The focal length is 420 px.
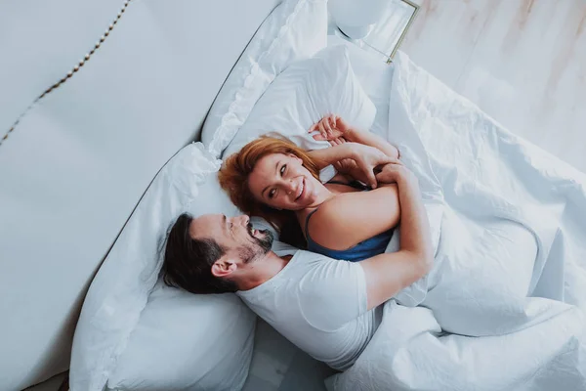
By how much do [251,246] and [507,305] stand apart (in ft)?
1.95

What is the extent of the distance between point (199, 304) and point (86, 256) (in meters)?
0.27

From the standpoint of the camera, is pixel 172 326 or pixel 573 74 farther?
pixel 573 74

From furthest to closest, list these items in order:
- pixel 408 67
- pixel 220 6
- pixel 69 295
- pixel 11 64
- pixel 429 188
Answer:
pixel 408 67, pixel 429 188, pixel 220 6, pixel 69 295, pixel 11 64

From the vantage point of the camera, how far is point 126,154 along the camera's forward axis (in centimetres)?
76

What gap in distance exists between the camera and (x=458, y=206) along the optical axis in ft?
3.90

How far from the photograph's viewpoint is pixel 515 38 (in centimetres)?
210

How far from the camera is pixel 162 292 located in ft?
3.06

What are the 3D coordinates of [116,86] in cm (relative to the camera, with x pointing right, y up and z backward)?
(-27, 17, -66)

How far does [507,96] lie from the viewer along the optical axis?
1.94 metres

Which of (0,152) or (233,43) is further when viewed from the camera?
(233,43)

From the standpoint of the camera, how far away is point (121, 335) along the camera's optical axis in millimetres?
832

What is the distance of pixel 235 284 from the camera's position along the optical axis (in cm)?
94

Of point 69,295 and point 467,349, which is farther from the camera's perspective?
point 467,349

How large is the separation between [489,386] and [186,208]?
2.47ft

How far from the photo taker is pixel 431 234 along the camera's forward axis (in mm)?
1033

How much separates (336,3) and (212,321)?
1183mm

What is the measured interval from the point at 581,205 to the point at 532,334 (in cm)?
46

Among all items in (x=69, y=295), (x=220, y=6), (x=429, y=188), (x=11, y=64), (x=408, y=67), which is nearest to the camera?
(x=11, y=64)

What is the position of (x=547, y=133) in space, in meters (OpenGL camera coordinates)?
(1.13, 0.28, -1.89)

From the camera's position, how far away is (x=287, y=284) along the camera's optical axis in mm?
921

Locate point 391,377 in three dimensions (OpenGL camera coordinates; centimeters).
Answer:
(21, -38, -89)

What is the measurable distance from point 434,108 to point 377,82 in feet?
0.66
